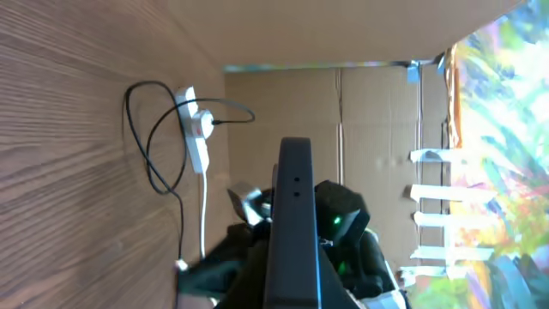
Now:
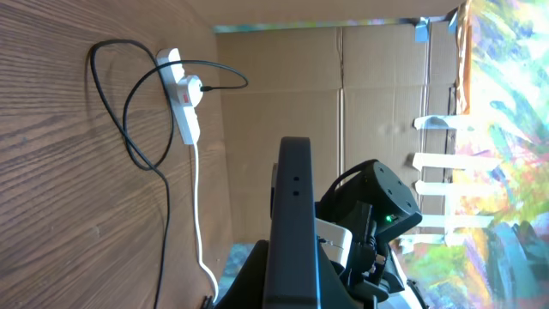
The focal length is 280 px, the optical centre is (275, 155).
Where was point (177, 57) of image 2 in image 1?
[193, 96]
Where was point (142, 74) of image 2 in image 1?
[165, 110]
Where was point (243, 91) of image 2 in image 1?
[249, 125]
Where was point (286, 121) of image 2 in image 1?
hidden
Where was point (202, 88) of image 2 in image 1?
[213, 122]
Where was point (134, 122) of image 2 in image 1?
[155, 151]
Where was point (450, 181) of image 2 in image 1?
[448, 213]
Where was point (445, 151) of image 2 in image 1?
[441, 183]
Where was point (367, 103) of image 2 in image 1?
[365, 137]
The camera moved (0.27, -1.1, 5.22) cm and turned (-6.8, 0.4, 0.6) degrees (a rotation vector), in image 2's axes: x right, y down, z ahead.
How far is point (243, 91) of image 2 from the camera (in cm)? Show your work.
Match in image 1: (249, 125)
Lens distortion: small
With the camera's turn undone = (249, 125) rotated by (6.8, -0.4, -0.6) degrees = (246, 91)
Shift in x = 246 - 243 = 3 px, too small to triangulate
Depth by eye: about 103.7 cm
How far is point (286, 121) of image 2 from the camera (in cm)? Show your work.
Match in image 1: hidden, so can't triangulate
Depth by eye: about 105.2 cm
